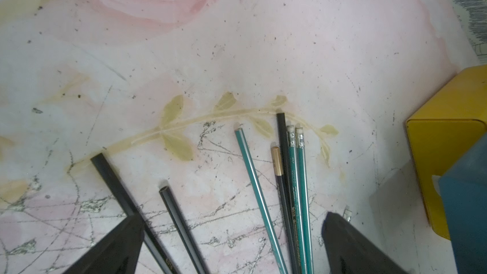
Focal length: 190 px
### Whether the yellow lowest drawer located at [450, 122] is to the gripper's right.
Yes.

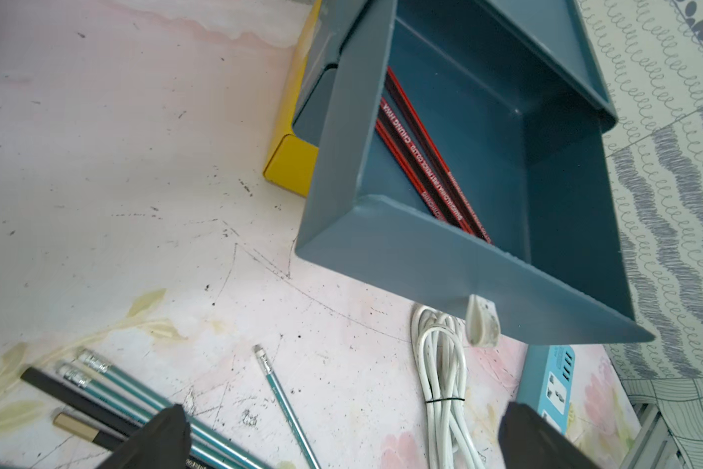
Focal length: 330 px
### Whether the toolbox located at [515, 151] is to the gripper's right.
Yes.

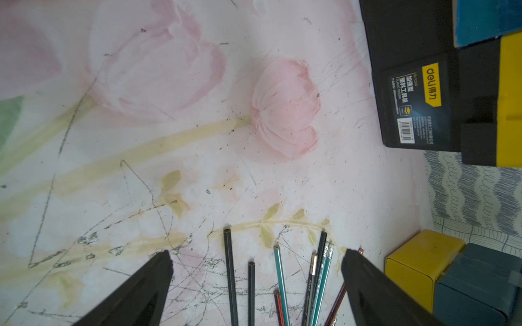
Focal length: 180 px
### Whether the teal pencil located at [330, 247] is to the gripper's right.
Yes.

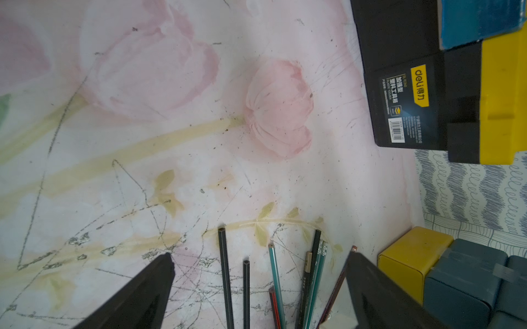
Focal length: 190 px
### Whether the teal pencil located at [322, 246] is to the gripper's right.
Yes.

